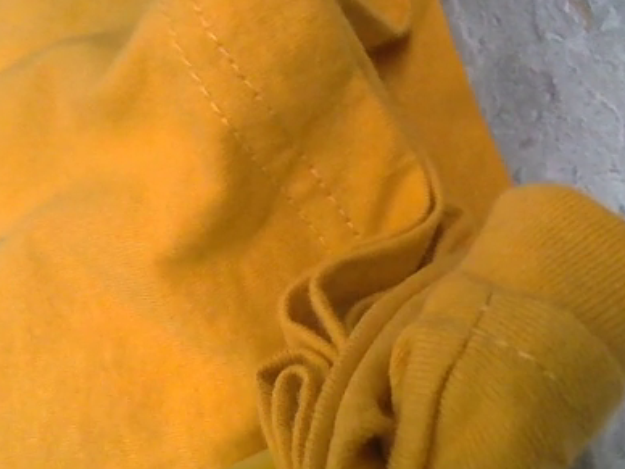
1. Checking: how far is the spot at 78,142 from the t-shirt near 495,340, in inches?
Approximately 4.2 inches
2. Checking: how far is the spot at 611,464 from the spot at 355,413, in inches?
Approximately 2.8 inches
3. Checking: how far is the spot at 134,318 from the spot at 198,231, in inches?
Approximately 0.8 inches
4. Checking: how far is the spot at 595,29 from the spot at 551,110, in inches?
Approximately 0.7 inches
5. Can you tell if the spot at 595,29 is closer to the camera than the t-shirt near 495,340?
No
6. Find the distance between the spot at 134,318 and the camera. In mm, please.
Approximately 118 millimeters
